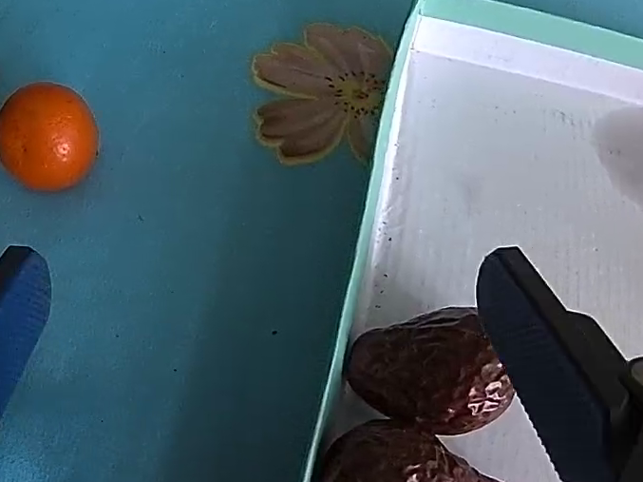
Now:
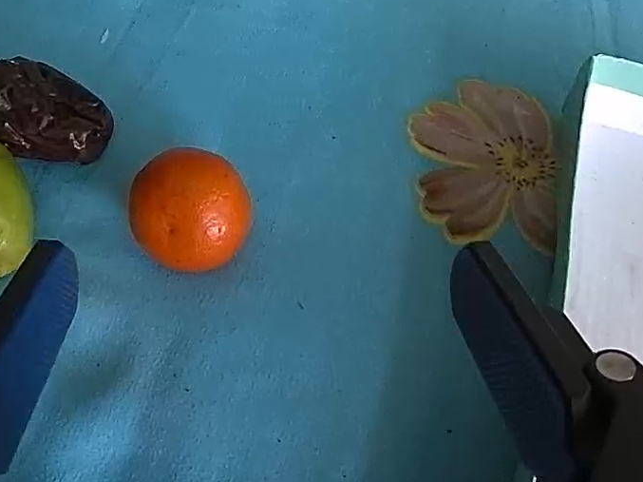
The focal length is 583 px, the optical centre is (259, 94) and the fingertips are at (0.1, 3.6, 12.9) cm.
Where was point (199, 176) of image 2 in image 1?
[47, 102]
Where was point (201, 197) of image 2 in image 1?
[48, 120]
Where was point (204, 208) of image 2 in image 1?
[50, 129]
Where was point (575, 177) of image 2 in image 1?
[401, 101]
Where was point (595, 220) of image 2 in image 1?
[430, 143]
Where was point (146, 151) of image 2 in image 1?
[13, 89]
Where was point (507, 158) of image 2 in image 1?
[347, 90]
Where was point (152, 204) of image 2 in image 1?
[8, 127]
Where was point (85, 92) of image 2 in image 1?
out of view
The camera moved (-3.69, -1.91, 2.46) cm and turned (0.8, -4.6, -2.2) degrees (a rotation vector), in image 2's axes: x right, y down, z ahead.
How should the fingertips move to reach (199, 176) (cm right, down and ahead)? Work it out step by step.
Same point in image 1: (47, 102)
Lens distortion: too large to triangulate
Depth ≈ 15.6 cm
Right of the camera = (x - centre x) × depth / focal length = (199 - 259) × 15.6 / 583 = -1.6 cm
Down from the camera = (y - centre y) × depth / focal length = (176 - 94) × 15.6 / 583 = 2.2 cm
Offset = (right, down, depth) - fingertips = (-1.6, 2.2, 15.6) - (0.1, 3.6, 12.9) = (-1.7, -1.4, 2.7) cm
Would the fingertips close on that exact spot? no
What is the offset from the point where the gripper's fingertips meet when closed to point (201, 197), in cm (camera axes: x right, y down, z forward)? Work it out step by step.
Same point in image 1: (48, 120)
Lens distortion: too large to triangulate
Depth ≈ 15.3 cm
Right of the camera = (x - centre x) × depth / focal length = (201 - 259) × 15.3 / 583 = -1.5 cm
Down from the camera = (y - centre y) × depth / focal length = (197 - 94) × 15.3 / 583 = 2.7 cm
Offset = (right, down, depth) - fingertips = (-1.5, 2.7, 15.3) - (0.1, 3.6, 12.9) = (-1.6, -0.9, 2.4) cm
Would the fingertips close on that exact spot? no
